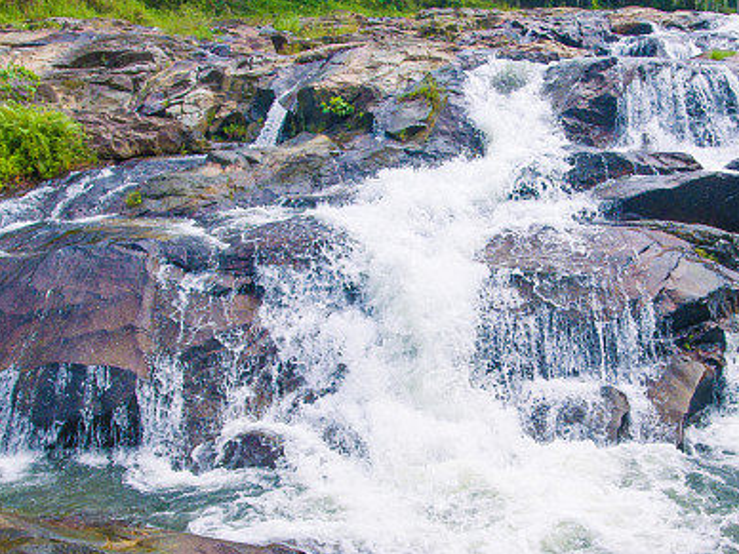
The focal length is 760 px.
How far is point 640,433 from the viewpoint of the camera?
7.18 meters

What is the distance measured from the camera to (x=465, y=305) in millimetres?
8437

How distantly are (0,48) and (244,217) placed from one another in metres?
9.01

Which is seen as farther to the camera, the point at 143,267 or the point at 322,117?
the point at 322,117

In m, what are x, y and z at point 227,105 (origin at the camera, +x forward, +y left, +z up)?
(15.05, 2.48, 3.09)

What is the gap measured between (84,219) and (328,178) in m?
3.29

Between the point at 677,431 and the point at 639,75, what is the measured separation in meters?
9.19

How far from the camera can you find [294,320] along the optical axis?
8.58 m

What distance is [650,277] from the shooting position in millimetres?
8357

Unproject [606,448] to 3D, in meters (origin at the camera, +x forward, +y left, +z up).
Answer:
(7.03, -2.32, -1.67)

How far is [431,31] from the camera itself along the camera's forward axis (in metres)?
20.9

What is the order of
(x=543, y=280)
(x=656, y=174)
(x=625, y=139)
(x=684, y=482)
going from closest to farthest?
(x=684, y=482) → (x=543, y=280) → (x=656, y=174) → (x=625, y=139)

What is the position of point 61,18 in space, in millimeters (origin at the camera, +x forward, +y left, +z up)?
(20988, 7303, 6234)

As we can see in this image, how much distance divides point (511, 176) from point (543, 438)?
17.4 ft

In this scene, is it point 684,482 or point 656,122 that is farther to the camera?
point 656,122

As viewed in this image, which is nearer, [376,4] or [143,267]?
[143,267]

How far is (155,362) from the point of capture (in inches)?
314

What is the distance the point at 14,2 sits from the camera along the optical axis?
861 inches

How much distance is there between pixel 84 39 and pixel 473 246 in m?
11.4

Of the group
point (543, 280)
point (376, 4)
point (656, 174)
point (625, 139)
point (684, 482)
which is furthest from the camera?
point (376, 4)

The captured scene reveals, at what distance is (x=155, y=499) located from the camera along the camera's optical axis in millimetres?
6629

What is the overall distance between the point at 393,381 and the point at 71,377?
121 inches

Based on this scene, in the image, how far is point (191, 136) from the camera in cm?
1408
